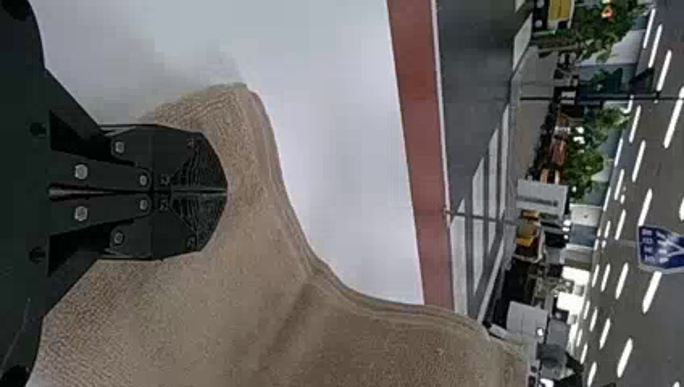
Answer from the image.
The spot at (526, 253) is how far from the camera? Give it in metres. 8.299m
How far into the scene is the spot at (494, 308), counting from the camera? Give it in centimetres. 759.5cm
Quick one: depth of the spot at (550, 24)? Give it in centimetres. 722.0cm
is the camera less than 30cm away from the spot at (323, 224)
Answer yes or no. No
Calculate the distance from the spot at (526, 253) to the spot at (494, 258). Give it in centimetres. 219.9cm
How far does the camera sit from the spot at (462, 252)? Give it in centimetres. 447.7cm
